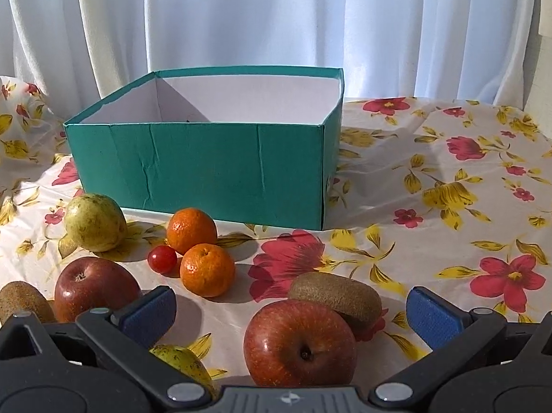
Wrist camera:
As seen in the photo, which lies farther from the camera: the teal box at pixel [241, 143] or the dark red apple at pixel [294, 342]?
The teal box.
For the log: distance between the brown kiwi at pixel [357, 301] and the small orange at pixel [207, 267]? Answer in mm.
Approx. 113 mm.
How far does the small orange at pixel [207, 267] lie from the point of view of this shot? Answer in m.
Approx. 0.260 m.
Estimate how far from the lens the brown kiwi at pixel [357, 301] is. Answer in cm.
Approx. 22.3 cm.
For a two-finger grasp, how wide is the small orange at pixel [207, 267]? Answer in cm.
Approx. 4.3 cm.
